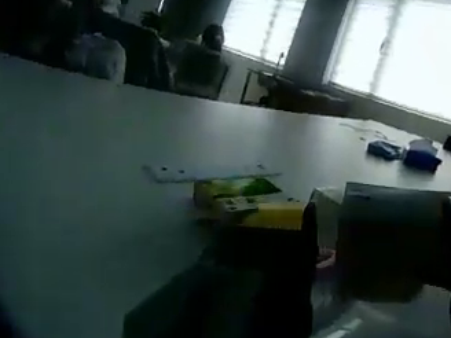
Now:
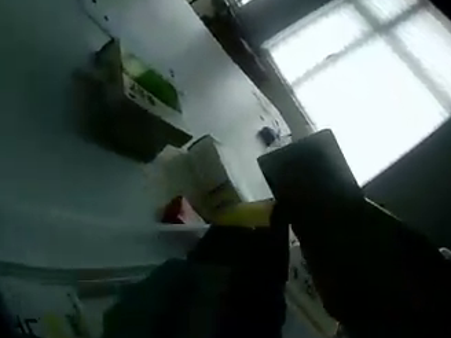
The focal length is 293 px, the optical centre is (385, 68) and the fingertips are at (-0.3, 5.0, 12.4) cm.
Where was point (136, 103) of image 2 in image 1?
[241, 210]
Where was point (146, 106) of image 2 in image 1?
[253, 206]
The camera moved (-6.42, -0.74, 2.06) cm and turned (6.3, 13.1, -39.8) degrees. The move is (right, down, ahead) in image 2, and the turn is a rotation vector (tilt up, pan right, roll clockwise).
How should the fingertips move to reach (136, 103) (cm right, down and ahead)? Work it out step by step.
Match in image 1: (241, 210)
Lens distortion: too large to triangulate
Depth by eye ≈ 18.8 cm
Right of the camera ≈ -22.1 cm
Down from the camera ≈ 3.1 cm
From the fingertips = (right, down, depth) - fingertips = (-22.1, 3.1, 18.8) - (-0.3, 5.0, 12.4) = (-21.8, -1.9, 6.4) cm
If I closed now, would that point be between the fingertips? no
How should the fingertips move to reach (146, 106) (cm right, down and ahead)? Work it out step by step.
Match in image 1: (253, 206)
Lens distortion: too large to triangulate
Depth by eye ≈ 20.3 cm
Right of the camera ≈ -22.3 cm
Down from the camera ≈ 3.5 cm
From the fingertips = (right, down, depth) - fingertips = (-22.3, 3.5, 20.3) - (-0.3, 5.0, 12.4) = (-22.0, -1.5, 7.9) cm
If I closed now, would that point be between the fingertips? no
